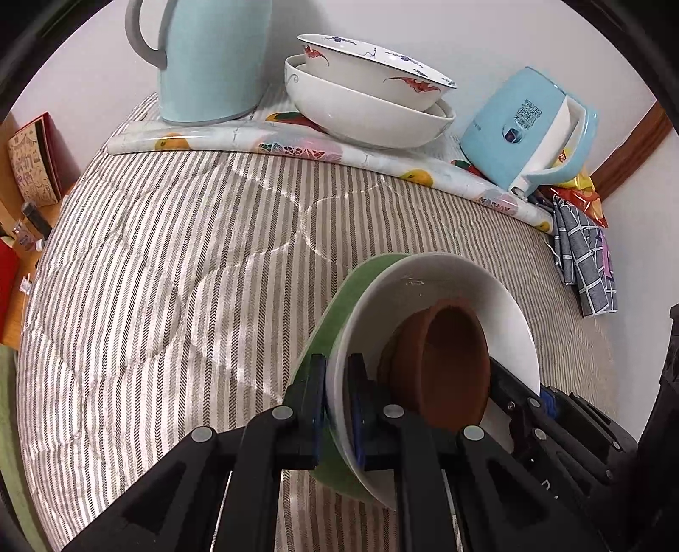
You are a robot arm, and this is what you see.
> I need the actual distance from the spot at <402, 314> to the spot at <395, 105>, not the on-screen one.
distance from the spot at <402, 314> to the spot at <395, 105> is roughly 16.6 cm
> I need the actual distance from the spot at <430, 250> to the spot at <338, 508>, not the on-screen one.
distance from the spot at <430, 250> to the spot at <338, 508> is roughly 21.4 cm
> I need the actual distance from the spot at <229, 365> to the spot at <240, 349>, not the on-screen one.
distance from the spot at <229, 365> to the spot at <240, 349> is roughly 1.2 cm
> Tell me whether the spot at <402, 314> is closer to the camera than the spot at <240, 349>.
yes
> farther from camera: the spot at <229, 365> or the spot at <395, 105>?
Measured from the camera, the farther of the spot at <229, 365> and the spot at <395, 105> is the spot at <395, 105>.
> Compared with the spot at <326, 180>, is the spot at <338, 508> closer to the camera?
yes
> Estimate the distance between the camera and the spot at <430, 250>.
Looking through the camera, the spot at <430, 250> is about 21.9 cm away.
